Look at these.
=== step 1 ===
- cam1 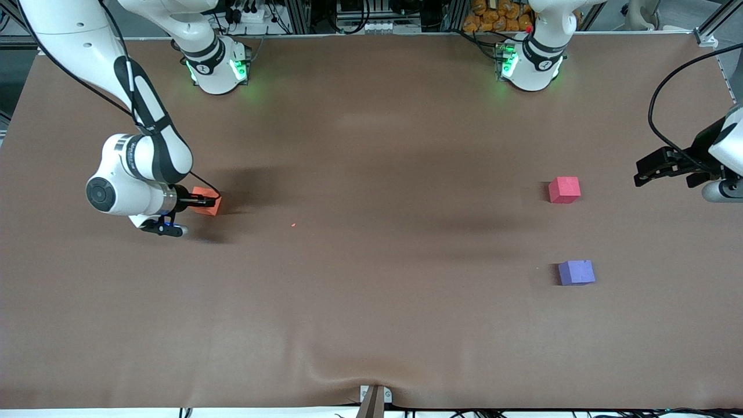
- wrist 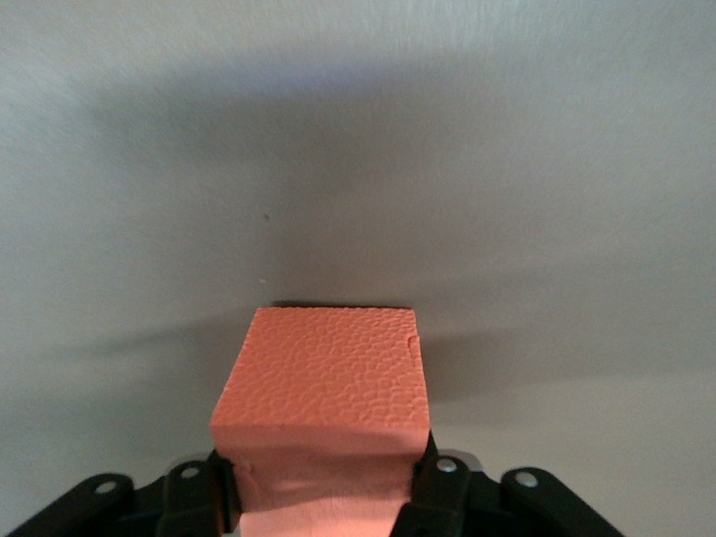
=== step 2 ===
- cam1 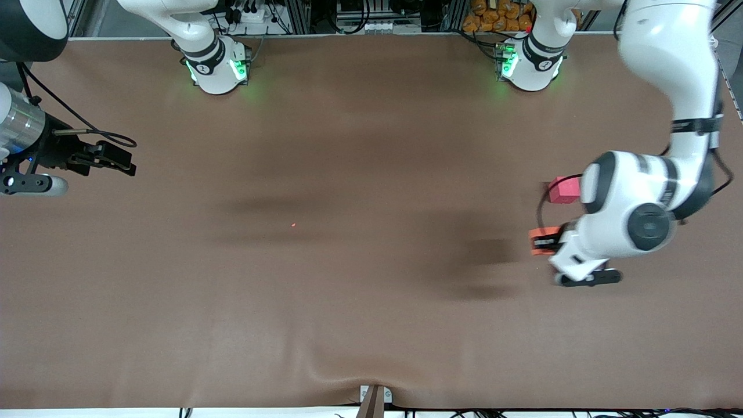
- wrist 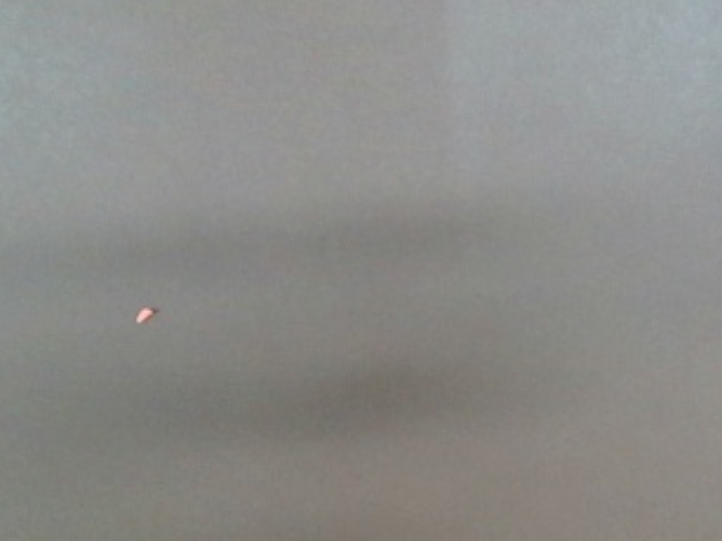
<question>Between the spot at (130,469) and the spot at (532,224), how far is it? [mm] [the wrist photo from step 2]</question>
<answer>Around 313 mm.</answer>
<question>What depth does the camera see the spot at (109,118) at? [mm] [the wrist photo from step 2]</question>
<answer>Its depth is about 590 mm.</answer>
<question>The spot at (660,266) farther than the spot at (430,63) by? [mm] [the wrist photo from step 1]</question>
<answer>23 mm.</answer>
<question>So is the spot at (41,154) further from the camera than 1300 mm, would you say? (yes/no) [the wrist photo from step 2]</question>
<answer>No.</answer>
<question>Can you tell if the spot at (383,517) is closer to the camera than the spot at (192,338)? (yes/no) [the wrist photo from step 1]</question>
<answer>Yes.</answer>
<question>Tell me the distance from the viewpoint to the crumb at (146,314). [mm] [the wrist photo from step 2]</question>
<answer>Somewhere near 608 mm.</answer>
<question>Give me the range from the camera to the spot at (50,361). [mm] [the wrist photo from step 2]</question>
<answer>Roughly 629 mm from the viewpoint.</answer>
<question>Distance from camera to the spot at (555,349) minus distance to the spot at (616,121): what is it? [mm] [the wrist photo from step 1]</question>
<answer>It's 39 mm deeper.</answer>
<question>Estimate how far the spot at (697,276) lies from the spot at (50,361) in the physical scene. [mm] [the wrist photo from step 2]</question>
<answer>The distance is about 417 mm.</answer>
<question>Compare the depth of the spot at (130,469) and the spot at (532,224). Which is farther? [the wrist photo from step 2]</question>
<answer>That's the spot at (130,469).</answer>
